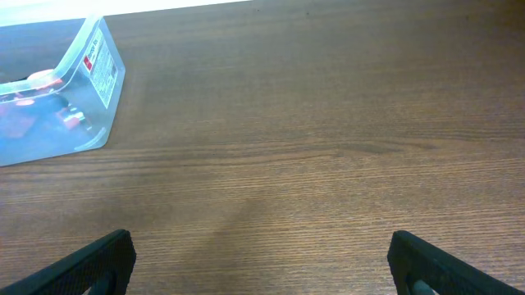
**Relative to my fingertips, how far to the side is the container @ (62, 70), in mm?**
Around 175 millimeters left.

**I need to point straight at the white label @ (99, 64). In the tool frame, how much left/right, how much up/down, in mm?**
Move 183 millimeters left and 32 millimeters up.

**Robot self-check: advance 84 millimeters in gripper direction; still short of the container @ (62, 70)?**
yep

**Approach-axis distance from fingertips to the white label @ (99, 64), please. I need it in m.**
It's 0.237 meters.

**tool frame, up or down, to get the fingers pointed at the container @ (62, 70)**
You'd move up.

